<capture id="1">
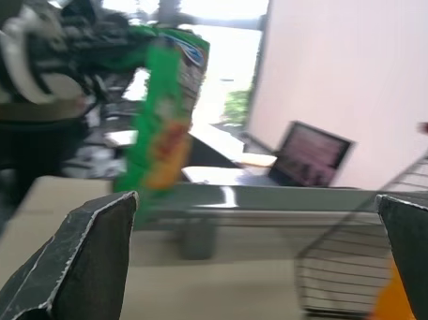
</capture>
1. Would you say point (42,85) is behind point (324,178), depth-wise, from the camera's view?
no
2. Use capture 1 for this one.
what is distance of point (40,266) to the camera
roughly 63mm
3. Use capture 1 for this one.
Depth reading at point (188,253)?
roughly 468mm
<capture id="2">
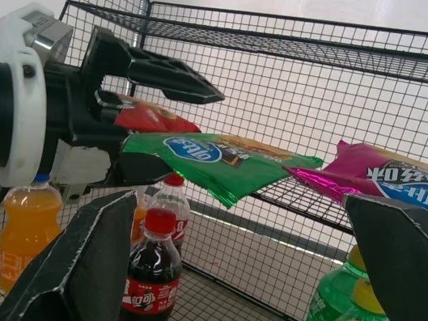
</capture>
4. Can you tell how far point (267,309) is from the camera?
roughly 424mm
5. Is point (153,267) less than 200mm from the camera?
no
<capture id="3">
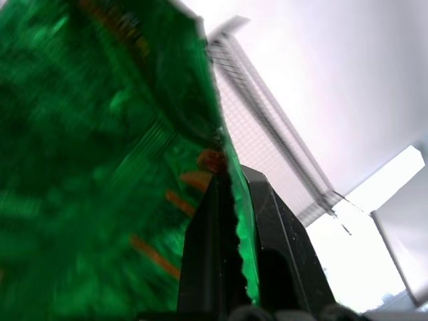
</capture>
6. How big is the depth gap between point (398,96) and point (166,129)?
roughly 745mm
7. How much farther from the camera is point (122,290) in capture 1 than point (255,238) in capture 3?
22mm
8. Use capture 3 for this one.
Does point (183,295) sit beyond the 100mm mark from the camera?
no
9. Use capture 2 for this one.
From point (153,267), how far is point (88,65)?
roughly 200mm
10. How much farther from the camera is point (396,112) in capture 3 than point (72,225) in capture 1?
829mm
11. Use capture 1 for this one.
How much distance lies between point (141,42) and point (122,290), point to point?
roughly 281mm
